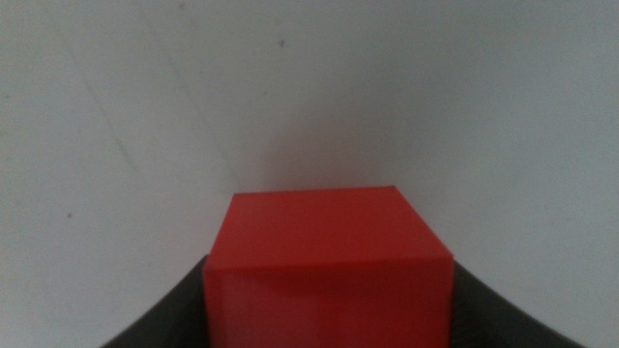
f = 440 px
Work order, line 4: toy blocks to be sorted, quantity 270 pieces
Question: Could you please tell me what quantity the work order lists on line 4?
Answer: 270 pieces

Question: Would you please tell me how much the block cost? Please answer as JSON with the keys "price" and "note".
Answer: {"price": null, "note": "The price can't be told from this photo"}

Question: Find the depth of pixel (466, 23). (in centimeters) Leave out the unit.
Answer: 13.8

Question: Pixel (57, 127) is how far from the camera? (in centimeters) Leave out the unit.
Answer: 13.2

Question: I'd like the distance from the camera to the red cube at (329, 266). (in centimeters) Leave out the unit.
Answer: 9.1

Question: Could you figure out which of pixel (23, 114) and pixel (434, 329) is farther away?
Answer: pixel (23, 114)

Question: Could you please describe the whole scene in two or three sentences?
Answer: A plain red block sits at the bottom centre of a close-up, slightly blurry view, with dark shapes on either side that look like gripper fingers. Behind it is a pale greyish surface with a few small dark specks and faint lines. There is a soft reddish tint on the surface just above the block.

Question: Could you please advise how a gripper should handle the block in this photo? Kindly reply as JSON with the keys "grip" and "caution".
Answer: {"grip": "Close evenly on two opposite flat sides", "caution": "Use moderate force and keep it level so it doesn't slip or twist"}

